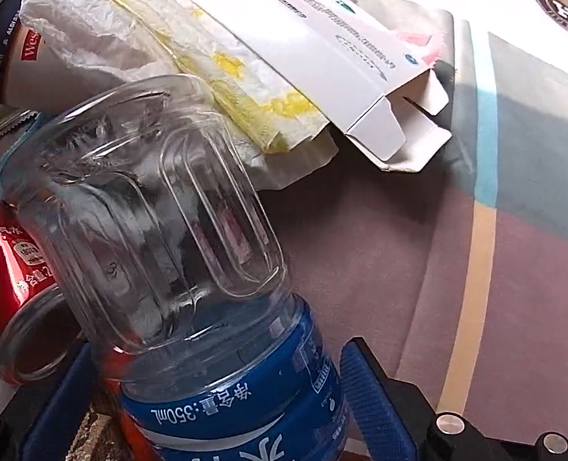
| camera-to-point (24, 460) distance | 55 mm |
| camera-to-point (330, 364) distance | 112 mm |
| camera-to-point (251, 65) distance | 163 mm |
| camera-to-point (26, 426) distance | 62 mm |
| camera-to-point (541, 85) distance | 239 mm |
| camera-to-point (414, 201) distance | 197 mm |
